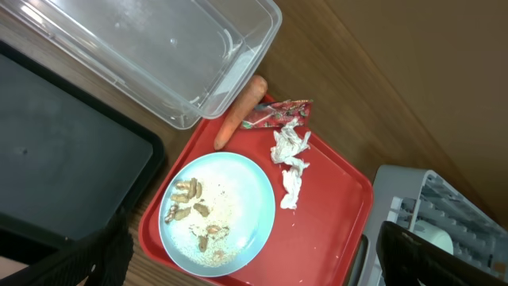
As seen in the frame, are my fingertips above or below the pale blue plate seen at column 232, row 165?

below

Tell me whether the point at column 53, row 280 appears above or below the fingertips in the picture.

below

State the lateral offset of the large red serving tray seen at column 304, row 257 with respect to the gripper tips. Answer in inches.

3.7 to the right

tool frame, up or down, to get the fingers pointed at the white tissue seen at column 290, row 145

down

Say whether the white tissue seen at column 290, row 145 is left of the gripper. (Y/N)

N

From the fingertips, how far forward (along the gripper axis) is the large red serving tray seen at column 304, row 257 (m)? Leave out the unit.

0.267

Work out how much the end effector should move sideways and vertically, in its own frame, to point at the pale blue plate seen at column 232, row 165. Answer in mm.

35 to the left, then 138 down

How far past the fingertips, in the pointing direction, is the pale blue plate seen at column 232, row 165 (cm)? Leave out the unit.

27.9

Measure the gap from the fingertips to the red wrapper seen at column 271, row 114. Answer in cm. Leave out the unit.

35.0

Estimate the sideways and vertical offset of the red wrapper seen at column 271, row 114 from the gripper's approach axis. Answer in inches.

1.1 to the right, then 3.0 down

